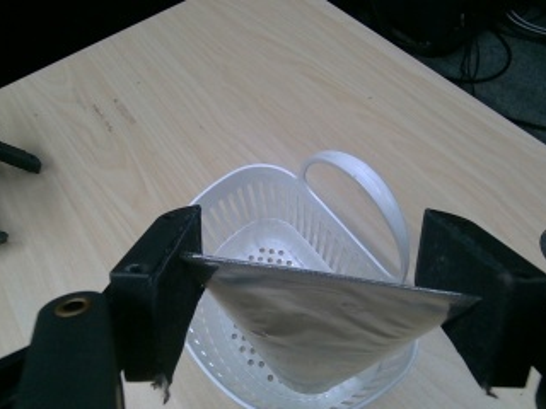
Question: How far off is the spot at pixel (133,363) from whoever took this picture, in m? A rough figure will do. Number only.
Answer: 0.07

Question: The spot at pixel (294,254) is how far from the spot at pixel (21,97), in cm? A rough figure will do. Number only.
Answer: 40

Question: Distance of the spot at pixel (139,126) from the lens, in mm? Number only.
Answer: 419

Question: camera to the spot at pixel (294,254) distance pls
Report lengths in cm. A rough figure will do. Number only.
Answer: 32

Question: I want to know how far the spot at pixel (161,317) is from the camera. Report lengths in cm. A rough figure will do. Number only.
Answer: 7

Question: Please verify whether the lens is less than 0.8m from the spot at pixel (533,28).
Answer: no

